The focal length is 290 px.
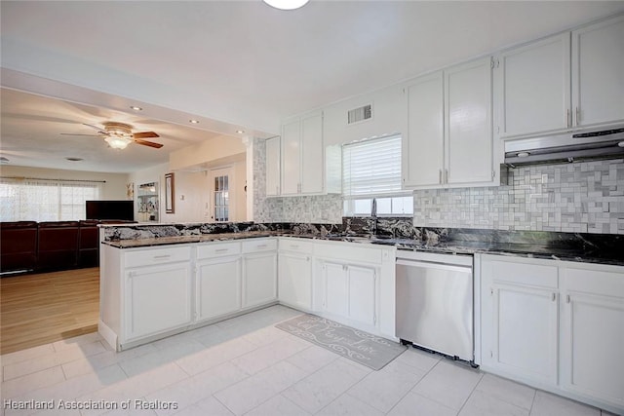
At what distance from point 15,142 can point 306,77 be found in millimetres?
6187

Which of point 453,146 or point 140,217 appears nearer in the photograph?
point 453,146

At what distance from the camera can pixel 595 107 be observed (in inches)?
75.4

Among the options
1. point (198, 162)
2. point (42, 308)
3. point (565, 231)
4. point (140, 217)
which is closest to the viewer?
point (565, 231)

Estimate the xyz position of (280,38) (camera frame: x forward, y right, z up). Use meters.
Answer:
(2.14, -0.23, 1.24)

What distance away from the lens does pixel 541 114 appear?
2.10 m

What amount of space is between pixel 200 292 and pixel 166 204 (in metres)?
5.26

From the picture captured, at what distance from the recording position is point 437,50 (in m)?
2.30

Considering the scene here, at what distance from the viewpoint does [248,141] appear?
161 inches

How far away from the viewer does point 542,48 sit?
2104 mm

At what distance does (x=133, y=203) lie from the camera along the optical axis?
30.3ft

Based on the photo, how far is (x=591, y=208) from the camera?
213cm

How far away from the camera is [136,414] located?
169 cm

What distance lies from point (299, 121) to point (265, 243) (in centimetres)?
160

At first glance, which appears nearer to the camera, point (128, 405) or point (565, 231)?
point (128, 405)

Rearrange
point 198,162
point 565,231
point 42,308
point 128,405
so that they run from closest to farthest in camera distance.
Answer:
point 128,405 → point 565,231 → point 42,308 → point 198,162

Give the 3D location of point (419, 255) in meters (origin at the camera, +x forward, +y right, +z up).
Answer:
(2.39, 0.88, -0.39)

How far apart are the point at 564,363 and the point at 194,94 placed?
3722 millimetres

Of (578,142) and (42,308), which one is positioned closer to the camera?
(578,142)

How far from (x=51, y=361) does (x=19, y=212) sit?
8433 mm

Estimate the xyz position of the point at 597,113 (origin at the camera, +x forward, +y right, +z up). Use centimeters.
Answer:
(191, 186, 62)

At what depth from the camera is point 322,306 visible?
123 inches

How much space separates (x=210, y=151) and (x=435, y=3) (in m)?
4.34
